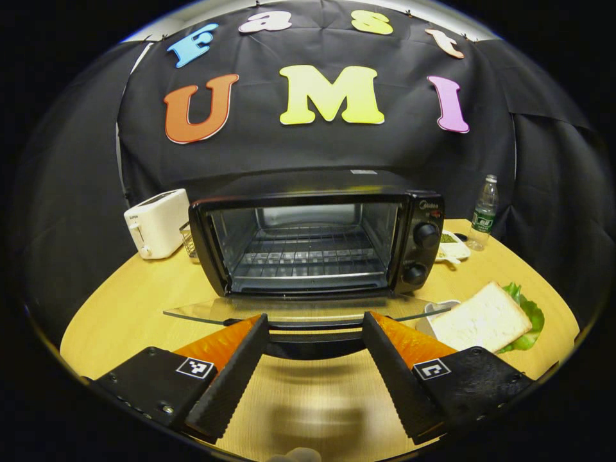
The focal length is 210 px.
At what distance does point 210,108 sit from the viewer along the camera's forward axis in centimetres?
51.3

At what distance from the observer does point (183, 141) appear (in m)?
0.547

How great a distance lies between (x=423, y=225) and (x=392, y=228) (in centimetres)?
4.2

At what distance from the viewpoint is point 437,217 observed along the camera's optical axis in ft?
0.709

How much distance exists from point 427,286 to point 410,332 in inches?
9.98

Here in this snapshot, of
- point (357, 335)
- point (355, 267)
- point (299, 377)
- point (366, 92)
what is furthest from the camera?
point (366, 92)

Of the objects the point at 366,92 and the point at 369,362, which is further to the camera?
the point at 366,92

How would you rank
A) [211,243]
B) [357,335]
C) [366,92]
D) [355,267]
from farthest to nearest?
[366,92] > [355,267] > [211,243] > [357,335]

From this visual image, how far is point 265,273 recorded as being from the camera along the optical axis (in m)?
0.319

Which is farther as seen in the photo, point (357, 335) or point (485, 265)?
point (485, 265)

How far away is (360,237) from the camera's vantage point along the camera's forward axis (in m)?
0.395

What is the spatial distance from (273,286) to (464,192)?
78.5 centimetres

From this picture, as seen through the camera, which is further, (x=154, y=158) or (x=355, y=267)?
(x=154, y=158)

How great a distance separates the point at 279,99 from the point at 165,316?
70.7 cm

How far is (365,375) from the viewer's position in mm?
177

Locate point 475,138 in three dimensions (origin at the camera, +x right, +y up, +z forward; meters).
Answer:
(0.632, 0.412, 0.504)

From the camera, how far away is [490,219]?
340mm

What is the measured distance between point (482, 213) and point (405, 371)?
48.0cm

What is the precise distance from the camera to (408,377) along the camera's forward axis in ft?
0.191

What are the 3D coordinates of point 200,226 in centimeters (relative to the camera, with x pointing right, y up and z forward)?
(-14.0, 0.8, 24.0)

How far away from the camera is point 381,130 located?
553 millimetres

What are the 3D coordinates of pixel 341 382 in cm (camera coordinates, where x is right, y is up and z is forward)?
(3.6, -19.8, 17.2)

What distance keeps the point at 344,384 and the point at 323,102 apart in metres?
0.754
